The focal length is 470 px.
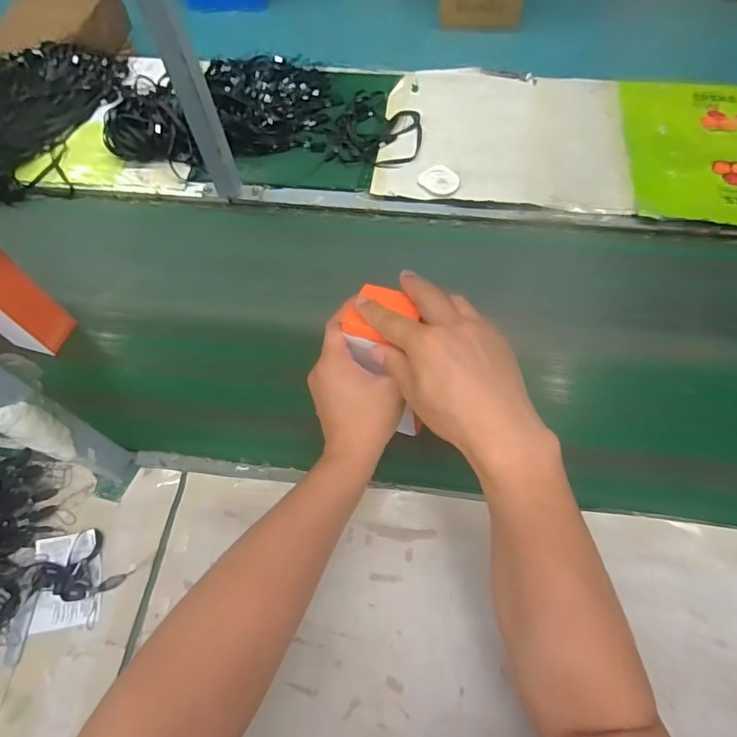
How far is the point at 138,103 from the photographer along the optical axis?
0.741m

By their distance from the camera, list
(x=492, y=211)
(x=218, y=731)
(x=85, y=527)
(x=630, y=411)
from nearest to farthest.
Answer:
(x=218, y=731), (x=85, y=527), (x=630, y=411), (x=492, y=211)

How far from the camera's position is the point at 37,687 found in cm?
42.0

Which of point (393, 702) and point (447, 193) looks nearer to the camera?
point (393, 702)

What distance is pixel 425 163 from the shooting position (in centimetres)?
73.6

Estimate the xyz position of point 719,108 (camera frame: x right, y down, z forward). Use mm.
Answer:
(561, -414, 777)

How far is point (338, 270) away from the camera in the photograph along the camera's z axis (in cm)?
72.6

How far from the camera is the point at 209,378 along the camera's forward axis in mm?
712

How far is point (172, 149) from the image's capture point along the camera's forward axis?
746 mm

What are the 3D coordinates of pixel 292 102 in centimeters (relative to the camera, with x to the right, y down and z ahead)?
(-12.9, -44.9, 81.9)

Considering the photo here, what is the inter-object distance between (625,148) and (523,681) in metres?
0.736

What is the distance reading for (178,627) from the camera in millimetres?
296

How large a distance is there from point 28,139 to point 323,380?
74.4 cm

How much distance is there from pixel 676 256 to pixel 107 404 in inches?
31.64

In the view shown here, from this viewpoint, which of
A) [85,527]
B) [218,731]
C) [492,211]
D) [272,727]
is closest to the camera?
[218,731]

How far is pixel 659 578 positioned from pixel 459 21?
2548 millimetres

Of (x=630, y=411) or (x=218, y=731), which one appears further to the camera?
(x=630, y=411)

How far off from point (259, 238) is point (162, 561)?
18.38 inches

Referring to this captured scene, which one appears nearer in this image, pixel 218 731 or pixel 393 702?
pixel 218 731

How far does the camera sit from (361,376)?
39.9cm

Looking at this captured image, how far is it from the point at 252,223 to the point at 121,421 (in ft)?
1.136

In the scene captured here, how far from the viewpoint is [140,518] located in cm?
49.3

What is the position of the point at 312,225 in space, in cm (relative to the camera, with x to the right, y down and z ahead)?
(-8.5, -21.5, 72.1)
